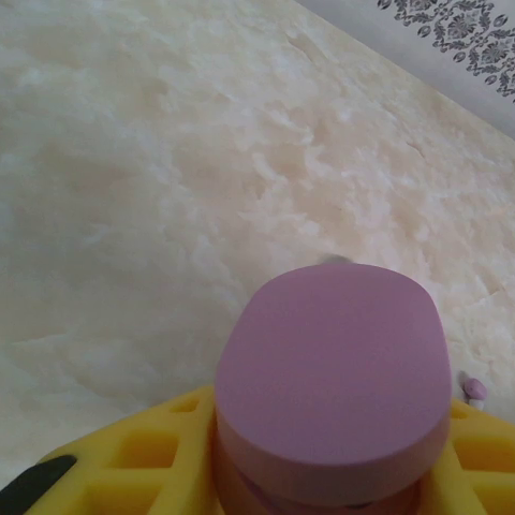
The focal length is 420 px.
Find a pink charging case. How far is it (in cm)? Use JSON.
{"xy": [334, 366], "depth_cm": 6.8}
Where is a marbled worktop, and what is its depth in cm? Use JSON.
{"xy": [141, 161], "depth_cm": 27.5}
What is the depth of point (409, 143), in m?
0.46
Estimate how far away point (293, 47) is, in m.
0.40
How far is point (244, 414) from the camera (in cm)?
6.1
